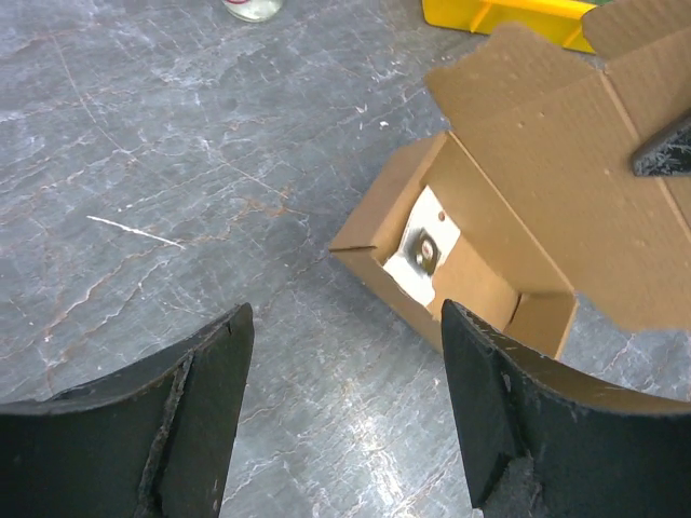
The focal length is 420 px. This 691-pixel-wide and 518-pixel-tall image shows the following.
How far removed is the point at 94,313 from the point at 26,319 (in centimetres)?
3.9

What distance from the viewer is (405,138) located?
39.6 centimetres

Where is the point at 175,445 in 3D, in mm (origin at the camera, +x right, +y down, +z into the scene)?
(-35, 36, 83)

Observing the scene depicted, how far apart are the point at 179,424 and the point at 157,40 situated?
37.1 centimetres

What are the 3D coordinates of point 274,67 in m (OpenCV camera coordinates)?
(-0.070, -0.173, 0.379)

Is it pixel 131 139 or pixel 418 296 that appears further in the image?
pixel 131 139

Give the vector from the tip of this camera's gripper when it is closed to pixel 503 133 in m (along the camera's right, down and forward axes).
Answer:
(0.087, -0.090, 0.086)

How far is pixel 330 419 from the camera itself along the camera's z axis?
0.991 ft

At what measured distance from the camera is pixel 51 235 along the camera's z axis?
0.942 feet

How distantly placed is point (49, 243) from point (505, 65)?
0.994 ft

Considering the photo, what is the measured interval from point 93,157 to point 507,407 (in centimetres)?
33.5

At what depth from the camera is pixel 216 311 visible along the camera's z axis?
0.992 ft

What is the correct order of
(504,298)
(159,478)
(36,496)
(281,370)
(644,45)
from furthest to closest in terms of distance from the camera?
1. (504,298)
2. (281,370)
3. (644,45)
4. (159,478)
5. (36,496)

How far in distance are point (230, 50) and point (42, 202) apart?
7.80 inches

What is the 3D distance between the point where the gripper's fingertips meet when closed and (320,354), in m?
0.173

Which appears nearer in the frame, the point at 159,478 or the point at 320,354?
the point at 159,478

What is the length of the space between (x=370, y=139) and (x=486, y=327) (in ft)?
0.975

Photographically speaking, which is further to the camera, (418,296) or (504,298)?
(504,298)

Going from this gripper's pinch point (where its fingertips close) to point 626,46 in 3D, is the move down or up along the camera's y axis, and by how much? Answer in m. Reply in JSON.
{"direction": "up", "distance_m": 0.106}

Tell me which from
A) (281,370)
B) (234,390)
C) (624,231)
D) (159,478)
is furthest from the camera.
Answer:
(281,370)

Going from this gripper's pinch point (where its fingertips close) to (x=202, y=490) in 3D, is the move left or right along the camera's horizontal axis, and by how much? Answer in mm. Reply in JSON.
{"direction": "left", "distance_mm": 32}

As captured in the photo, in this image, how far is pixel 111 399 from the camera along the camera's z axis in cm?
6.9

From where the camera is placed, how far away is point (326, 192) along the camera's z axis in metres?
0.355

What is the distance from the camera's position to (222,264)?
31.4cm

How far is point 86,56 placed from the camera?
0.333 meters

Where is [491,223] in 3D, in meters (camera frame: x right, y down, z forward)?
(0.100, -0.026, 0.304)

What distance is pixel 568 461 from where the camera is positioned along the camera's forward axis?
0.062 meters
